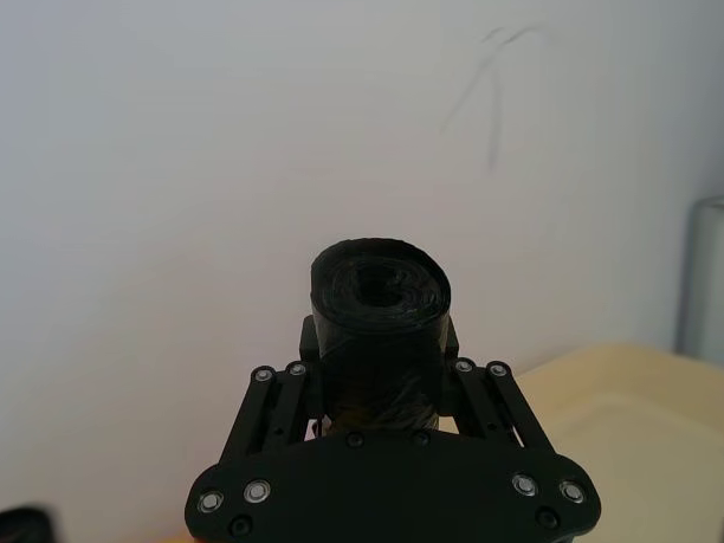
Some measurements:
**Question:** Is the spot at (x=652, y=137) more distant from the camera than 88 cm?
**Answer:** No

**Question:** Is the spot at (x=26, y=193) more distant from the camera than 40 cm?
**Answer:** No

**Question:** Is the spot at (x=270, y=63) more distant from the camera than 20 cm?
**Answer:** Yes

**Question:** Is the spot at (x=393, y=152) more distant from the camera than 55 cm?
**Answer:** No

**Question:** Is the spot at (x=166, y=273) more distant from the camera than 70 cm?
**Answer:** No

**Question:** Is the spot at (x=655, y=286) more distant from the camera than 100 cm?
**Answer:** No

